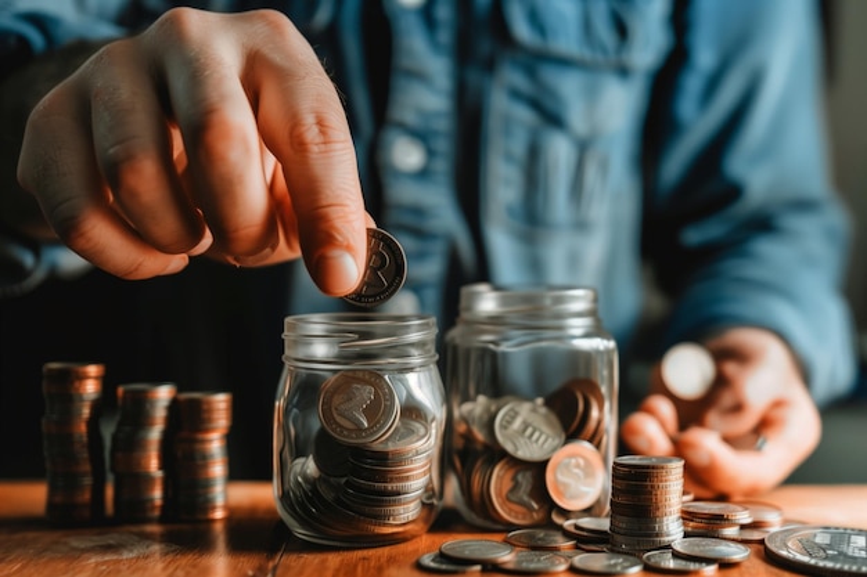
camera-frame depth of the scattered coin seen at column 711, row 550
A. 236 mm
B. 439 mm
B
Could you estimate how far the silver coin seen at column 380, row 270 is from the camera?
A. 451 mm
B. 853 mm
A
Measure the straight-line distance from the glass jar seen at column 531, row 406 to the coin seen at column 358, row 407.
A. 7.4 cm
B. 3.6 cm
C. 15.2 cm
A
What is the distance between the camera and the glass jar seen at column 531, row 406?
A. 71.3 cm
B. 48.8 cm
B
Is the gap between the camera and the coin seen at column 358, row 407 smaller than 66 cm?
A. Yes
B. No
A
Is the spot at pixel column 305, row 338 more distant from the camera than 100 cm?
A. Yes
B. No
B
